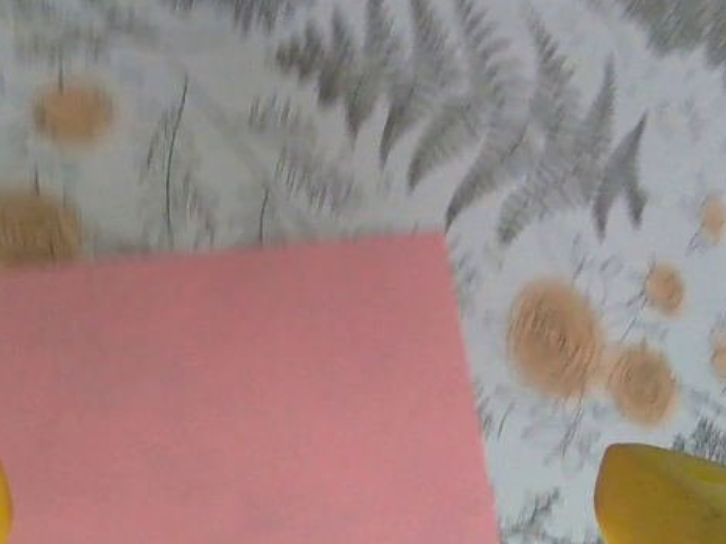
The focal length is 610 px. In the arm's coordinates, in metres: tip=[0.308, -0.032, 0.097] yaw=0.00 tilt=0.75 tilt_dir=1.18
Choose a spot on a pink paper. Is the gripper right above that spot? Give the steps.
Pink paper: at (233, 435)
Spot straight below the gripper: (202, 445)
Error right in the picture: about 0.010 m
Error up in the picture: about 0.003 m
Picture right, in the arm's axes = (cos(yaw), sin(yaw)) = (cos(0.00), sin(0.00)) = (1.000, 0.000)
Picture up, in the arm's axes = (-sin(yaw), cos(yaw)) = (0.000, 1.000)
Move = error right * picture right + error up * picture up = 0.010 * (1.000, 0.000) + 0.003 * (0.000, 1.000) = (0.010, 0.003) m
Goal = tip + move = (0.308, -0.032) + (0.010, 0.003) = (0.318, -0.029) m
Length of the move = sqrt(0.010^2 + 0.003^2) = 0.010 m
Lined up (within 0.02 m)? 0.010 < 0.02, so yes
